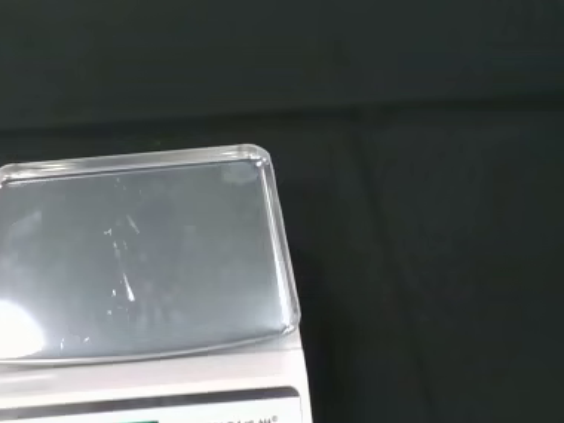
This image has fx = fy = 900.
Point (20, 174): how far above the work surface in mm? 72 mm
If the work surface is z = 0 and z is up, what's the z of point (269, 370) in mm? 56 mm
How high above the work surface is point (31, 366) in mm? 61 mm
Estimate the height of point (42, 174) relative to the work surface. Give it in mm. 72 mm
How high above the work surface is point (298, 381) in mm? 53 mm
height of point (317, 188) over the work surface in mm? 0 mm
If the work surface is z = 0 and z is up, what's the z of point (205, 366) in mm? 58 mm
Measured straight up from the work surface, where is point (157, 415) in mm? 47 mm
